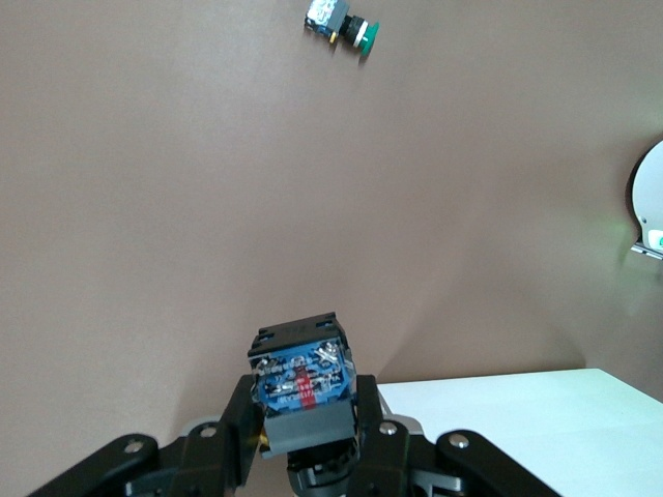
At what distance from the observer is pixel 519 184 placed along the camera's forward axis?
0.540 meters

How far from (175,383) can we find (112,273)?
0.158 meters

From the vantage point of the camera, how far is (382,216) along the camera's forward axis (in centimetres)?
51.3

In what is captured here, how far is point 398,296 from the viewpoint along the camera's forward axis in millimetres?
538

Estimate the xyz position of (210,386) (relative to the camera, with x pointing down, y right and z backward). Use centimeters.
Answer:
(17.6, -15.9, -51.5)

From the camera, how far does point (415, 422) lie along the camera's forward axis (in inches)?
6.30

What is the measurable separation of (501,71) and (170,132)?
1.351 feet

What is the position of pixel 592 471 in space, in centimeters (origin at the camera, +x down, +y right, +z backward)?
(21.6, 25.2, -38.7)

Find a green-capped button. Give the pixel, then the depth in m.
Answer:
[348,26], 0.440 m

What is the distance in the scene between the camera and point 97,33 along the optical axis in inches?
16.42

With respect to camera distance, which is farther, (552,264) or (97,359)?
(552,264)

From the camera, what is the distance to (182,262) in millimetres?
479

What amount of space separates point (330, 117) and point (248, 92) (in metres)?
0.099

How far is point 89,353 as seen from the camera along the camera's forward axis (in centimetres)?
48.0

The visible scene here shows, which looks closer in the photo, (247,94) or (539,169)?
(247,94)

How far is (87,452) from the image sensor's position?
502 mm

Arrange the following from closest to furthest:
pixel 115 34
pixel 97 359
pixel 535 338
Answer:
pixel 115 34 < pixel 97 359 < pixel 535 338

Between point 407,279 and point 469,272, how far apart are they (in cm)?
9.0
